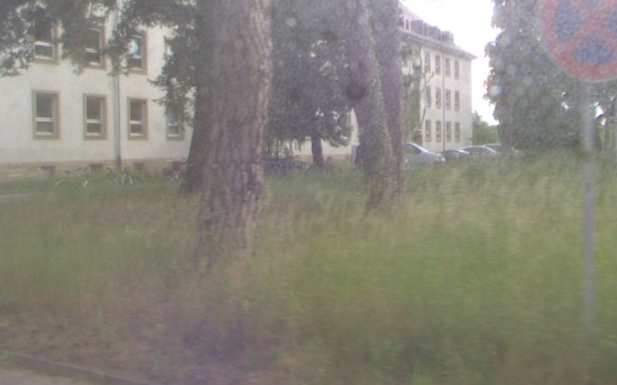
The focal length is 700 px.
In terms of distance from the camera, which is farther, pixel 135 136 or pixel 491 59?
pixel 491 59

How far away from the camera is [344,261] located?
195 inches

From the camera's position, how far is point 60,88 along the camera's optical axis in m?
33.3

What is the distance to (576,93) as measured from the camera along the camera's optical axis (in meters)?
43.3

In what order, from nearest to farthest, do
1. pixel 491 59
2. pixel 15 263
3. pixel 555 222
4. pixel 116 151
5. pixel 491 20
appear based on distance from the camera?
1. pixel 555 222
2. pixel 15 263
3. pixel 116 151
4. pixel 491 59
5. pixel 491 20

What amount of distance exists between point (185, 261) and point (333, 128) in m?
24.3

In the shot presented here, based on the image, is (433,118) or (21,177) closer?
(21,177)

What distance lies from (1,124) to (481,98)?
32150 millimetres

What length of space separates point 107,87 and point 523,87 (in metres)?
25.5

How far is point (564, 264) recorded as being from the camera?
4158 millimetres

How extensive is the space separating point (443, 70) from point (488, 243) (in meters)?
74.4

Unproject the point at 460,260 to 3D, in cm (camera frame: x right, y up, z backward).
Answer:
(98, -42, -453)

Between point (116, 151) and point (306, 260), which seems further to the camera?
point (116, 151)

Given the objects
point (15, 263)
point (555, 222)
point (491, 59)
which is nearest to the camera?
point (555, 222)

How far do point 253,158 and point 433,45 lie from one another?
6945 centimetres

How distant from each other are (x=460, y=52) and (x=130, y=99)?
5082 centimetres

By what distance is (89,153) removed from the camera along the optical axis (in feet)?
115

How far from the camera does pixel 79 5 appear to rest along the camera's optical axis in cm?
848

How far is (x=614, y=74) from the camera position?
3.50m

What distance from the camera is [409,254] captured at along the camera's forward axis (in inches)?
173

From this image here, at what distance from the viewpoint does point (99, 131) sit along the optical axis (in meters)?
36.6

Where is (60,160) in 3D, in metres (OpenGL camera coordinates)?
(-11.93, 1.49, -33.41)

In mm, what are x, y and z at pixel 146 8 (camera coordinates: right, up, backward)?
(-3889, 4252, -16477)
